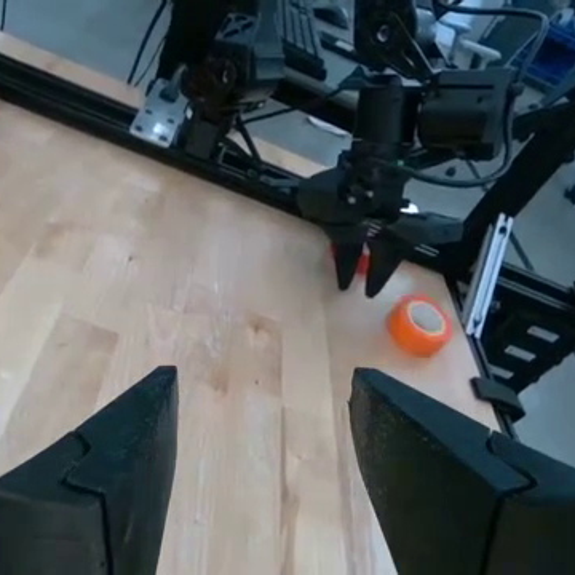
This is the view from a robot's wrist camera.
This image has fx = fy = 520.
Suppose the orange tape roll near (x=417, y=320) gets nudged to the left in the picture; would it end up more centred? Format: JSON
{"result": "yes"}
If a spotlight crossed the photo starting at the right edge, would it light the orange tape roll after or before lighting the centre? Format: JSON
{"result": "before"}
